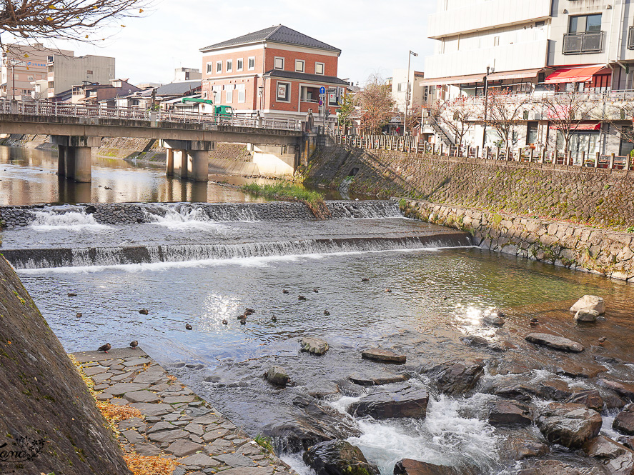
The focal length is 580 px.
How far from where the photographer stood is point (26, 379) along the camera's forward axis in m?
4.96

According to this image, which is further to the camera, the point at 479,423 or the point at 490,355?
the point at 490,355

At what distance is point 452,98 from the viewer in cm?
4669

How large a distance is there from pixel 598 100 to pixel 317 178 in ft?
68.4

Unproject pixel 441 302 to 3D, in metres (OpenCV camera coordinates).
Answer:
(3.82, 2.00, 17.90)

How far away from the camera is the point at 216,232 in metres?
25.3

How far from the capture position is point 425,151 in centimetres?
3980

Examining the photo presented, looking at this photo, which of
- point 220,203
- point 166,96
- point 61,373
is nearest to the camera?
point 61,373

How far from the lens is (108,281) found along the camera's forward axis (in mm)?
17754

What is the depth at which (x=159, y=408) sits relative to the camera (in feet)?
27.5

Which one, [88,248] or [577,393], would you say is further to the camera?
[88,248]

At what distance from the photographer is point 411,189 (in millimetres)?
36561

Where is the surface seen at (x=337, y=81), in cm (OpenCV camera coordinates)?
(225, -1690, 6317)

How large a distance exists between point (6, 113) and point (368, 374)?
28.7 m

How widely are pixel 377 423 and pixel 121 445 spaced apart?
15.3 feet

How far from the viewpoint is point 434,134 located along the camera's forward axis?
158ft

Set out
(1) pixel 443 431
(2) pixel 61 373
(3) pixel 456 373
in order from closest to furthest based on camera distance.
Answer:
(2) pixel 61 373
(1) pixel 443 431
(3) pixel 456 373

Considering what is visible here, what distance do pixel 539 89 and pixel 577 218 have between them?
1602cm

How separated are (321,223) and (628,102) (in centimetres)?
1864

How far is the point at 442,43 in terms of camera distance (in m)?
47.0

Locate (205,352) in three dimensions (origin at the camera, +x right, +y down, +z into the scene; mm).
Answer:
(-2439, 2517, 12764)

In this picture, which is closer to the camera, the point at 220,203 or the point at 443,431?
the point at 443,431

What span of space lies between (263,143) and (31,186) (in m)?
17.5
